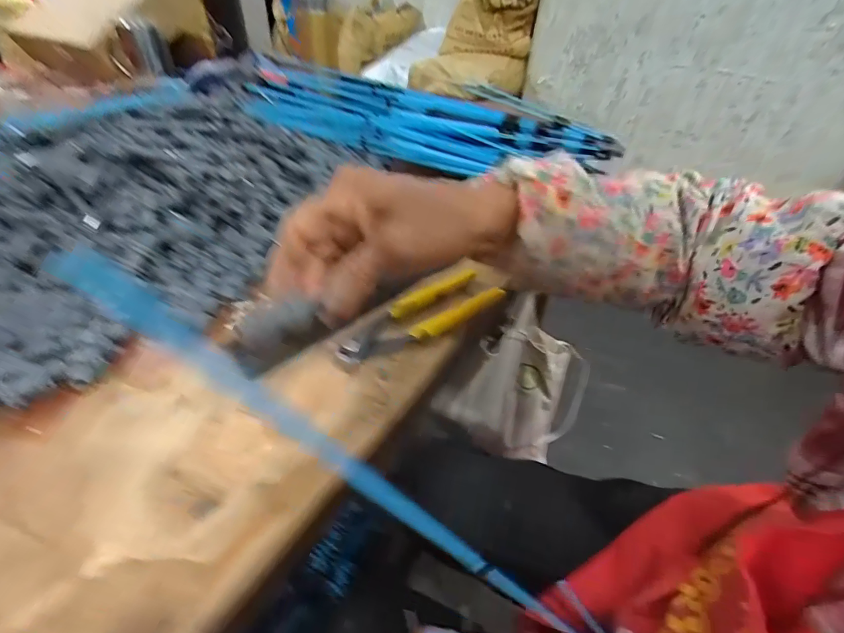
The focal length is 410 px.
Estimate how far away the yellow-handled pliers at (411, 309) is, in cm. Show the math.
Edges: (336, 358), (502, 286)
True span across the line of sight ≈ 15.5 cm
Span in pixels = sqrt((502 - 336)^2 + (358 - 286)^2) = 181 px
Depth = focal length * true span / span in pixels = 410 * 15.5 / 181 = 35.1 cm
